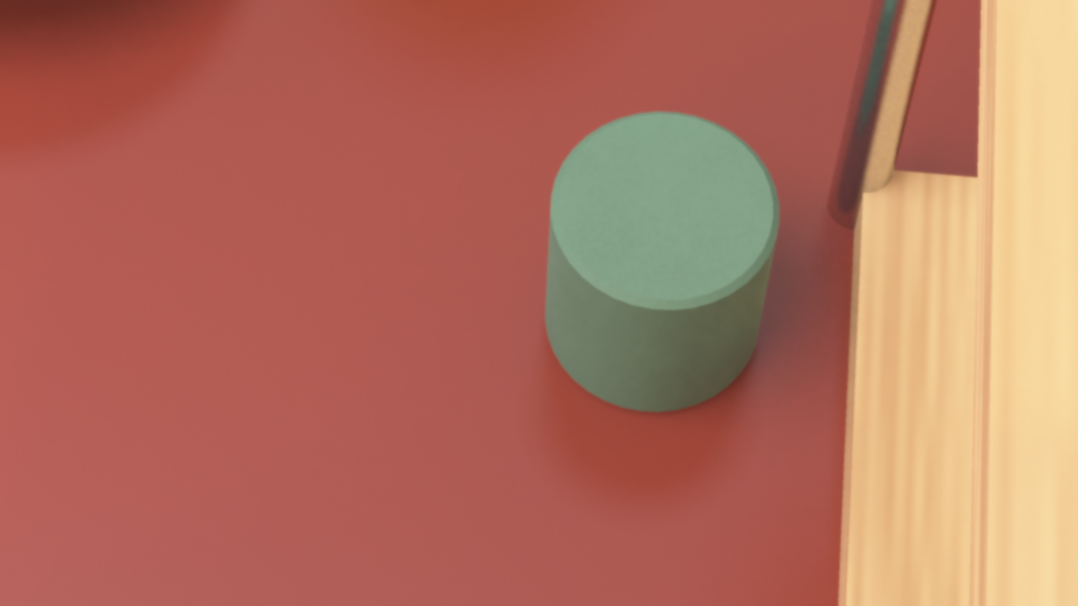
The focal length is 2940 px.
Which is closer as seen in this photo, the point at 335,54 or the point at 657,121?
the point at 657,121

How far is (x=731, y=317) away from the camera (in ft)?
1.624

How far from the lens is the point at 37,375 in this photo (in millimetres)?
520

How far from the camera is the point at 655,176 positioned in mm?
495

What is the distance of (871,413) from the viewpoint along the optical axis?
505mm

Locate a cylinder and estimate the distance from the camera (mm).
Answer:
(659, 260), 488 mm

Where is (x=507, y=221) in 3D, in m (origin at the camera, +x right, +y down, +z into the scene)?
(-0.006, -0.015, 0.537)

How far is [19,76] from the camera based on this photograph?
0.549m

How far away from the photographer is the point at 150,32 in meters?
0.555

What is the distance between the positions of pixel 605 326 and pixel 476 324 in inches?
1.52

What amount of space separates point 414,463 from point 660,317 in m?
0.056

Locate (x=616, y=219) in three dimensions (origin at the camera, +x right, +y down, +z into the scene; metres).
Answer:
(0.013, -0.014, 0.491)

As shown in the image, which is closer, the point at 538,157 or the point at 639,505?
the point at 639,505

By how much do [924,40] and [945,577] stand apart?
90mm

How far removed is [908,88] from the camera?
498 mm

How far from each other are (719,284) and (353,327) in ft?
0.247

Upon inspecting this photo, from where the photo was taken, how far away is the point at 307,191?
53.9 cm
